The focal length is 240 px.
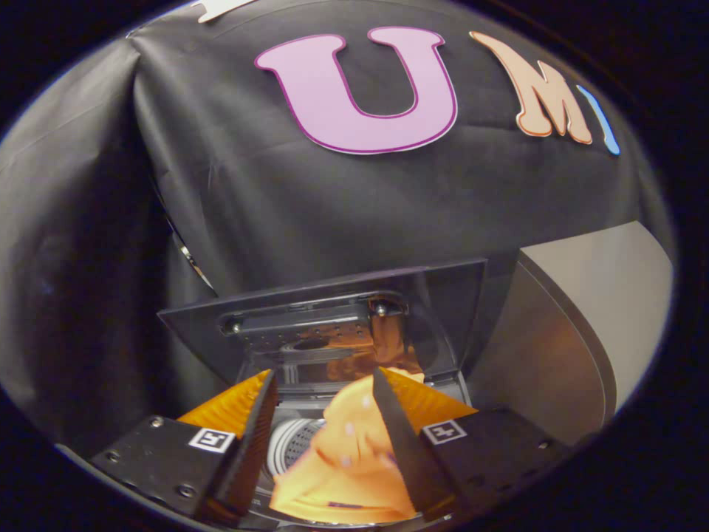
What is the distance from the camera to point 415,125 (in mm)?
315

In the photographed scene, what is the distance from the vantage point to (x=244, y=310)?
0.210m

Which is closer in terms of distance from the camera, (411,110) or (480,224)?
(411,110)

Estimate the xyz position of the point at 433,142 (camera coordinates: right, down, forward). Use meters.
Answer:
(0.134, -0.230, 0.332)

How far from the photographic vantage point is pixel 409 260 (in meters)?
0.458

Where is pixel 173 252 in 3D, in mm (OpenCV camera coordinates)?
(-311, -31, 336)

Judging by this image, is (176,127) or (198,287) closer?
(176,127)

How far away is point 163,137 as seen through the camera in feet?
0.752

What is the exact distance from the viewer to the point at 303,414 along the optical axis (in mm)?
313

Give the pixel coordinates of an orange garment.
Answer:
(342,458)

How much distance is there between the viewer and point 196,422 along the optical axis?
63 mm

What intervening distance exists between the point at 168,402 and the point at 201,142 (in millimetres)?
537

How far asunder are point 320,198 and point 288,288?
24.8cm

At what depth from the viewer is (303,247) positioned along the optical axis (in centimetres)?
43.7

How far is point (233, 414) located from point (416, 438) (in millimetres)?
77

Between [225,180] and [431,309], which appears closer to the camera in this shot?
[431,309]

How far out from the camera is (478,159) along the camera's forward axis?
0.341 meters

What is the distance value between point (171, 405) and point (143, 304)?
0.235 metres
